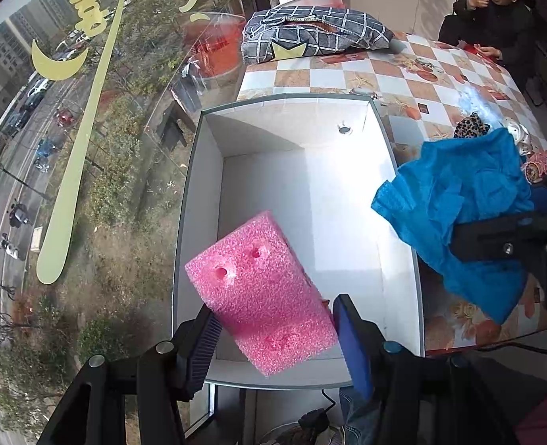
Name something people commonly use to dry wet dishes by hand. A dish towel
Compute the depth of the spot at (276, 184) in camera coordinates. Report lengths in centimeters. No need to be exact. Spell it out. thirty-two centimetres
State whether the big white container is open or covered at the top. Open at the top
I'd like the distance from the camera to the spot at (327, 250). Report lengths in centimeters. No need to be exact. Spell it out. twenty-eight centimetres
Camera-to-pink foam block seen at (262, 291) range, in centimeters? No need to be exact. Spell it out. ten centimetres
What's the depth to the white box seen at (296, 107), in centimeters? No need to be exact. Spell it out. twenty-seven centimetres
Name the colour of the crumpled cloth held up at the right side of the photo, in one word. Blue
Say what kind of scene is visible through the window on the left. A street with cars and greenery
